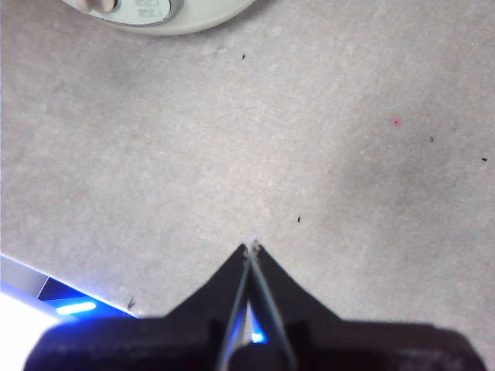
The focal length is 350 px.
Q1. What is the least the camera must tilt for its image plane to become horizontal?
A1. 9°

